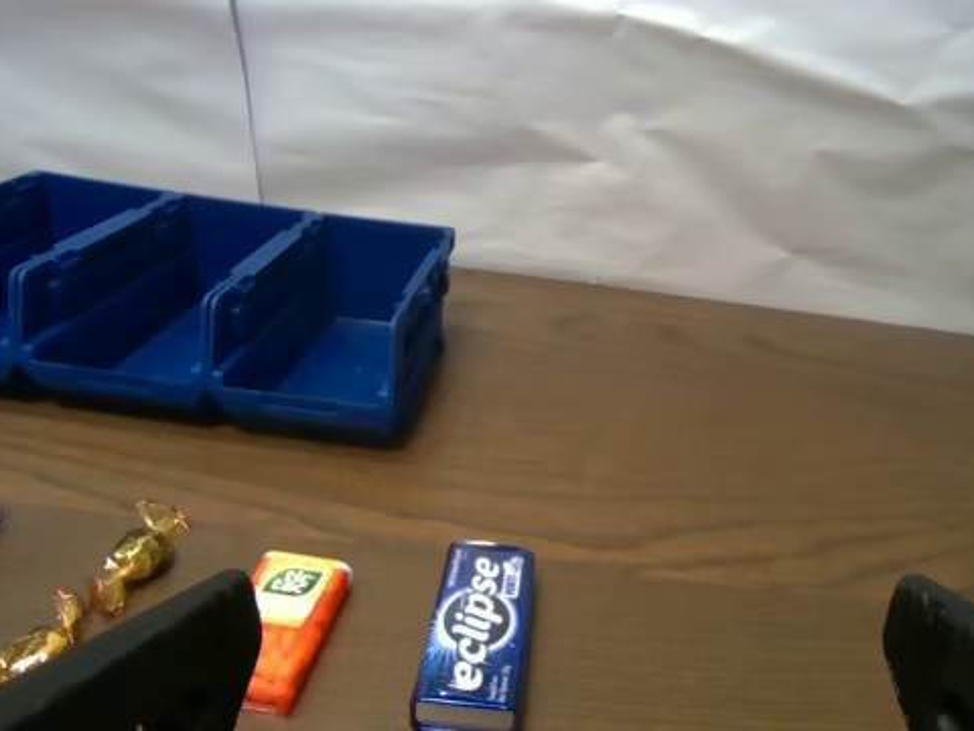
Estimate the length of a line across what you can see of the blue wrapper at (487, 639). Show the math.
Actual size ≈ 3.8 cm
Endpoints: (428, 633), (527, 643)
Size in pixels = sqrt((527 - 428)^2 + (643 - 633)^2) = 100 px
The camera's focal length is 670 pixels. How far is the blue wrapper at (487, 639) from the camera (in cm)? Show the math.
Depth = focal length * actual size / size in pixels = 670 * 3.8 / 100 = 25.5 cm
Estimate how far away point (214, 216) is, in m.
0.461
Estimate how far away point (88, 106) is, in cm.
55.0
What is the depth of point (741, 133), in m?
0.537
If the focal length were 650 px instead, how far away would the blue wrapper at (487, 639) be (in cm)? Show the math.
Depth = focal length * actual size / size in pixels = 650 * 3.8 / 100 = 24.7 cm
